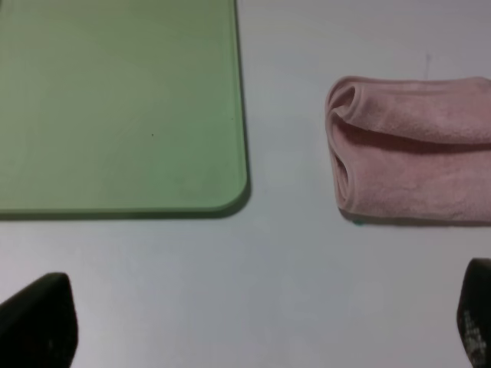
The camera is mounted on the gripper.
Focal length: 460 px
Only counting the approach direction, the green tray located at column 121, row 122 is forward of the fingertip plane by 13.5 in.
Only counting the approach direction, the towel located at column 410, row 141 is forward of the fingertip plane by 13.0 in.
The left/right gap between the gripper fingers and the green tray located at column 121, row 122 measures 5.0 in left.
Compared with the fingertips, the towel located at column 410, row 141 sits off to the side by 6.0 in right.
